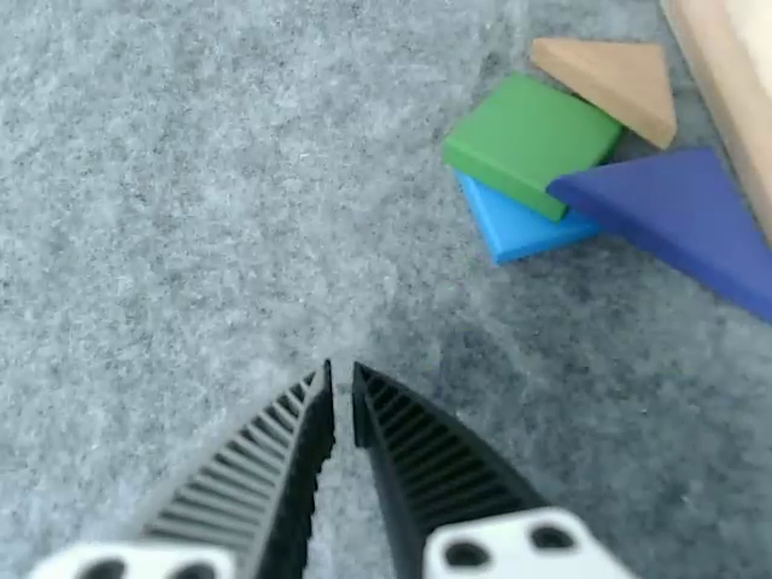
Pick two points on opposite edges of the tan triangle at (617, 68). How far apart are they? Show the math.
Physical size ≈ 1.7 cm
Endpoints: (594, 104), (634, 44)
Size in the image = √((634 - 594)² + (104 - 44)²) = 72 px
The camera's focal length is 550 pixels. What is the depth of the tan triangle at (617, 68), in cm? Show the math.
Depth = focal length · physical size / size in the image = 550 · 1.7 / 72 = 13.0 cm
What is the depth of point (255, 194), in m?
0.158
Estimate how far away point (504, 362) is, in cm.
13.8
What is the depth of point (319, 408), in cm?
10.9
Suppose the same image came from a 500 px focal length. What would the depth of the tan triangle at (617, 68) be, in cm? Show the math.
Depth = focal length · physical size / size in the image = 500 · 1.7 / 72 = 11.8 cm
